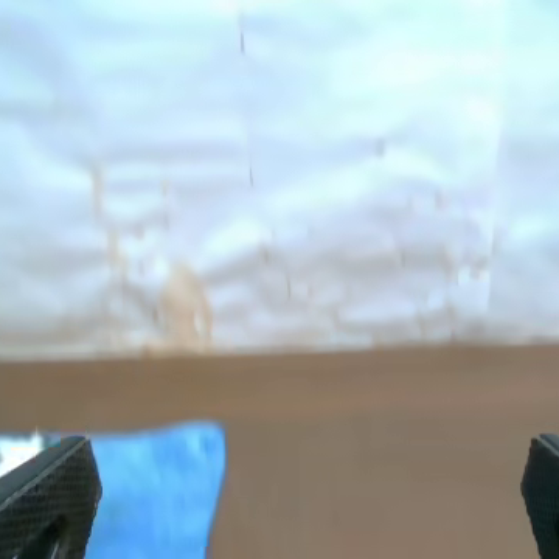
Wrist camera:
The image puts the cloth at pixel x=162, y=466 at a depth of 43.8 centimeters.
Measured against the claw, the cloth at pixel x=162, y=466 lies left.
